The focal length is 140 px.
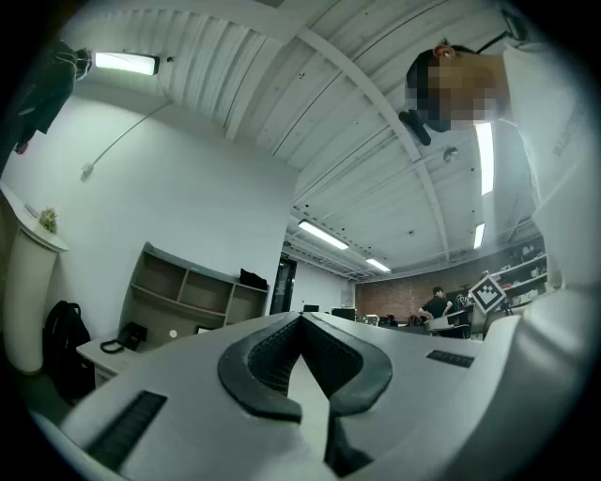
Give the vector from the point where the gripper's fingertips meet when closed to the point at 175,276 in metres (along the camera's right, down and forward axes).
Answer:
(-0.819, 0.188, 0.622)

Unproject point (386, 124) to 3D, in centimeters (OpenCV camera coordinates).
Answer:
(93.3, -124.3, 112.7)

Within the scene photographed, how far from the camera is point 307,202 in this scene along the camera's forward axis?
8.020ft

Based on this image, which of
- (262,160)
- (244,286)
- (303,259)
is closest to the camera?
(244,286)

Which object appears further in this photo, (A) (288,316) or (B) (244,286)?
(B) (244,286)

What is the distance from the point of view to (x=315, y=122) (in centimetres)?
128.2

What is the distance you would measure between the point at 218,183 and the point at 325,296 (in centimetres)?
469.3

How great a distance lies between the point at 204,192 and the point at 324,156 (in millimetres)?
1443

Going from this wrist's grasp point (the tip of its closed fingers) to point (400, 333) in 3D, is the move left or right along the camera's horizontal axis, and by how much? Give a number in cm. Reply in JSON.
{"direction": "right", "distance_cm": 5.2}

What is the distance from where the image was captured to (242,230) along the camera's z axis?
3.766 feet

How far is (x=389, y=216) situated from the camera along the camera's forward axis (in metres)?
2.403

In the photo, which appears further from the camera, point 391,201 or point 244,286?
point 391,201

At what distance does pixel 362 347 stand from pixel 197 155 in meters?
1.649

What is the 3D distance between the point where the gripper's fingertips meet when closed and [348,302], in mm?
5939

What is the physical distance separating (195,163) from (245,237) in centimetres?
83.9

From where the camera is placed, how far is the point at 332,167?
1773mm

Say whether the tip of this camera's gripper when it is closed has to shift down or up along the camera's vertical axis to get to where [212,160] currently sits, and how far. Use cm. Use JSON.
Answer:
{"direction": "up", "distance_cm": 82.7}

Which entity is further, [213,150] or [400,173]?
[400,173]

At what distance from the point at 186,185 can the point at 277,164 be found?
1.102 metres

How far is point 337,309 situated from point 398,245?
2.266m

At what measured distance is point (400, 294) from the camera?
13.556 ft

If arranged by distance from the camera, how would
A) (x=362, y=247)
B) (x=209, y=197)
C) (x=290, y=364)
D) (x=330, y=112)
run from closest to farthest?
1. (x=290, y=364)
2. (x=209, y=197)
3. (x=330, y=112)
4. (x=362, y=247)

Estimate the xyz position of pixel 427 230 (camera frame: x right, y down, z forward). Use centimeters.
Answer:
(283.9, -20.4, 250.6)

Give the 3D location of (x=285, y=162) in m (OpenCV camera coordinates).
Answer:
(-0.187, -1.065, 1.789)

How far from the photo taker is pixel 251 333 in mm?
72

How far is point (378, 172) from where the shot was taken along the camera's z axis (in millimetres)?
1683

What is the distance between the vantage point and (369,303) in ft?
15.740
